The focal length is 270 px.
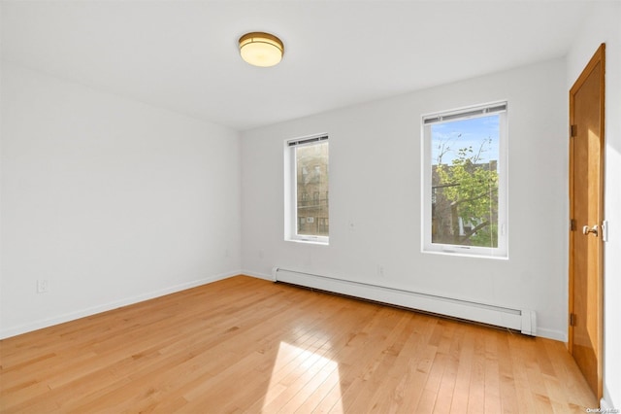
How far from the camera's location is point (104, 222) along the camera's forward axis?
3.24 m

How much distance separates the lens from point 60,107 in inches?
114

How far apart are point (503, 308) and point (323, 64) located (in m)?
2.90

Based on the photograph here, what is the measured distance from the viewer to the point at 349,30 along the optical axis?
208cm

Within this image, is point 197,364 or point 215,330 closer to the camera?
point 197,364

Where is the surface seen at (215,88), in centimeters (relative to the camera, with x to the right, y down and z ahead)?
(-108, -134, 313)

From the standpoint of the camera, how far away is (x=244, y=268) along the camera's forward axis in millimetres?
4891

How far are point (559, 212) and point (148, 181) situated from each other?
14.9 ft

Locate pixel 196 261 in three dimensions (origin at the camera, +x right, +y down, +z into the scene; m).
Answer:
(-1.76, 0.85, 4.25)

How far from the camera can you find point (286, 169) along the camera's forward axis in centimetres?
443

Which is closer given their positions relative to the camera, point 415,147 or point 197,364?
point 197,364

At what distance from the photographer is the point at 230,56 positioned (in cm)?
245

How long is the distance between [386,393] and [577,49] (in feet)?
9.52

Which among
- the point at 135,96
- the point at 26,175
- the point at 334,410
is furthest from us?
the point at 135,96

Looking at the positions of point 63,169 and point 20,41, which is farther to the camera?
point 63,169

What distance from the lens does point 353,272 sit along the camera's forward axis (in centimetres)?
365

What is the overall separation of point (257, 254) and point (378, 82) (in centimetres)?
322

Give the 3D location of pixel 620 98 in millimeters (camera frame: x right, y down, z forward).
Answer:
(1575, -550, 1396)

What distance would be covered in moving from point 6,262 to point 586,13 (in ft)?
16.9

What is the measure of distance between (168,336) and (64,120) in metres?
2.52

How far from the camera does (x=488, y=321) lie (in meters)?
2.67

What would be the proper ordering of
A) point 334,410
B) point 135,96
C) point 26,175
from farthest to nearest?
point 135,96 → point 26,175 → point 334,410

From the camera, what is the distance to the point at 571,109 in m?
2.26
